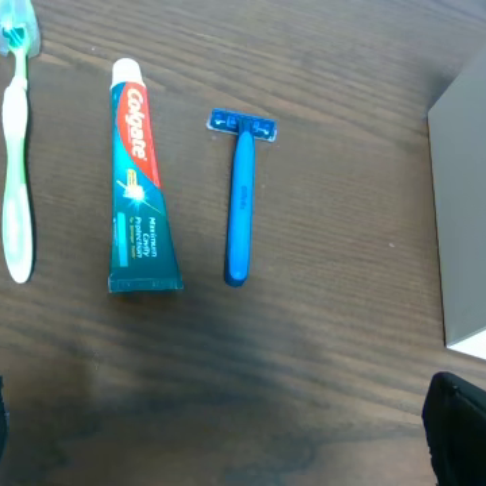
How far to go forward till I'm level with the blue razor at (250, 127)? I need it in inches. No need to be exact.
8 in
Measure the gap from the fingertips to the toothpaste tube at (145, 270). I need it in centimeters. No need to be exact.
11 cm
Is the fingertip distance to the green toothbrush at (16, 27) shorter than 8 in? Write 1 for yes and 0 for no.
0
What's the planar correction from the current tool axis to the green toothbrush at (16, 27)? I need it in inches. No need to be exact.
4 in left; 3 in up
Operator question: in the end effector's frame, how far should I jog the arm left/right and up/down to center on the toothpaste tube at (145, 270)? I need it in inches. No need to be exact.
1 in left; 1 in down
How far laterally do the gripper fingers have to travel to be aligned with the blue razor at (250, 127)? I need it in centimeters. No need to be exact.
3 cm right
